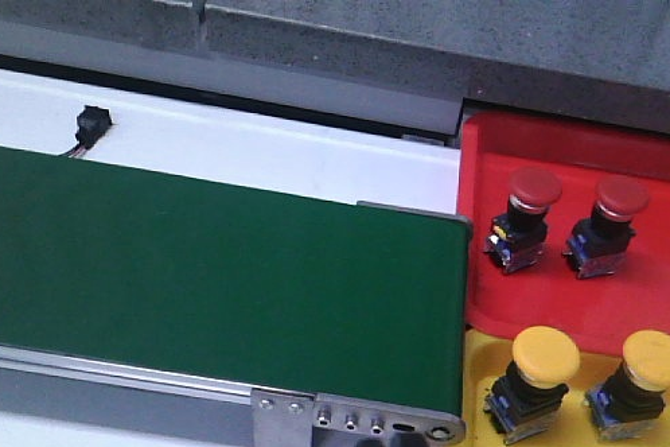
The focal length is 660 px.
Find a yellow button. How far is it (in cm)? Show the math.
Pixel: (546, 357)
Edges: (532, 327), (560, 383)
Size in pixels = √((560 - 532)² + (383 - 327)²) = 63 px
Real size ≈ 3.6 cm
Distance = focal length · real size / size in pixels = 660 · 3.6 / 63 = 37.7 cm
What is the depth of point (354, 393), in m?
0.344
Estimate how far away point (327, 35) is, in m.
0.530
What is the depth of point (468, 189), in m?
0.518
